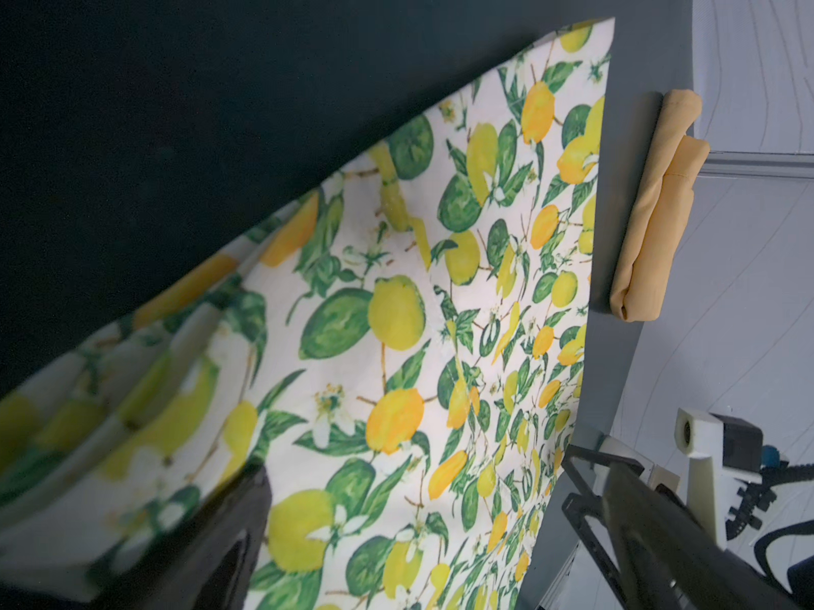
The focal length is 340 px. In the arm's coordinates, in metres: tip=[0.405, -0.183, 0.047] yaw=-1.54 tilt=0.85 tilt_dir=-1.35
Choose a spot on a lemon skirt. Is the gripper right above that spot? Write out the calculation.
Lemon skirt: pixel (364, 352)
Where the gripper would land: (341, 423)
Offset right in the picture: about 0.013 m
Offset up in the picture: about 0.022 m
Picture right, in the arm's axes = (cos(yaw), sin(yaw)) = (cos(-1.54), sin(-1.54)) = (0.031, -1.000)
Picture up, in the arm's axes = (-sin(yaw), cos(yaw)) = (1.000, 0.031)
Move = offset right * picture right + offset up * picture up = 0.013 * (0.031, -1.000) + 0.022 * (1.000, 0.031) = (0.022, -0.012) m
Target = tip + move = (0.405, -0.183) + (0.022, -0.012) = (0.427, -0.195) m
Distance to move = sqrt(0.022^2 + (-0.012)^2) = 0.025 m
Lined up (within 0.02 m)? 0.025 >= 0.02, so no
